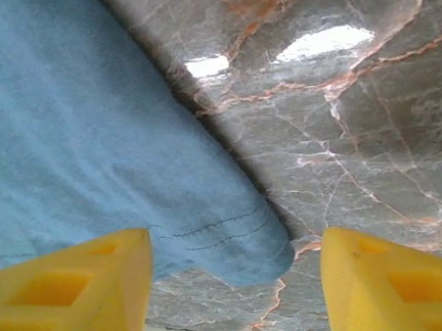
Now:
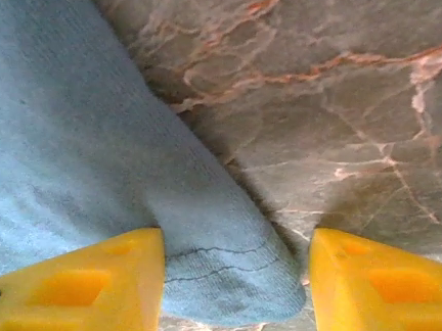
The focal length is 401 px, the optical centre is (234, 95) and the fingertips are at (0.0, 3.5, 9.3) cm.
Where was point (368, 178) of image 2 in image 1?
[320, 165]
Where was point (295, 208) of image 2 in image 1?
[278, 188]
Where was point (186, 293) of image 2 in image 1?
[203, 258]
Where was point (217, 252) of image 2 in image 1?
[223, 225]
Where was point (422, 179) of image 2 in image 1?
[355, 167]
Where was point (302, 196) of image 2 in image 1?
[280, 178]
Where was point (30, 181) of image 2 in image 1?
[110, 159]
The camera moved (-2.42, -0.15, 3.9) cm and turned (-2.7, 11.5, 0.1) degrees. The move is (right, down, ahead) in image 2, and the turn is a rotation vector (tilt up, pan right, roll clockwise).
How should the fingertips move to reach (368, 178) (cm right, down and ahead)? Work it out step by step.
Same point in image 1: (320, 165)
Lens distortion: small
Without the rotation = (320, 165) rotated by (2.7, -11.5, -0.1) degrees = (238, 144)
Shift in x = 238 - 368 = -130 px
Pixels from centre = 238 - 234 = 4 px
Depth = (focal length * move right - pixels from centre * move ahead) / shift = (401 * (-2.42) - 4 * 3.9) / (-130) = (-970.42 - 15.6) / (-130) = -986.02 / (-130) = 7.6 cm
Right of the camera = (x - centre x) * depth / focal length = (368 - 234) * 7.6 / 401 = 2.5 cm
Down from the camera = (y - centre y) * depth / focal length = (178 - 95) * 7.6 / 401 = 1.6 cm
From the fingertips = (right, down, depth) - fingertips = (2.5, 1.6, 7.6) - (0.0, 3.5, 9.3) = (2.5, -1.9, -1.7) cm
Between the fingers? no
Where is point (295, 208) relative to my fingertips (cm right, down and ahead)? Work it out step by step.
Same point in image 1: (278, 188)
Lens distortion: small
Without the rotation = (278, 188) rotated by (2.7, -11.5, -0.1) degrees = (197, 168)
Shift in x = 197 - 295 = -98 px
Pixels from centre = 197 - 234 = -37 px
Depth = (focal length * move right - pixels from centre * move ahead) / shift = (401 * (-2.42) - (-37) * 3.9) / (-98) = (-970.42 - (-144.3)) / (-98) = -826.12 / (-98) = 8.4 cm
Right of the camera = (x - centre x) * depth / focal length = (295 - 234) * 8.4 / 401 = 1.3 cm
Down from the camera = (y - centre y) * depth / focal length = (208 - 95) * 8.4 / 401 = 2.4 cm
From the fingertips = (right, down, depth) - fingertips = (1.3, 2.4, 8.4) - (0.0, 3.5, 9.3) = (1.3, -1.1, -0.9) cm
Between the fingers? maybe
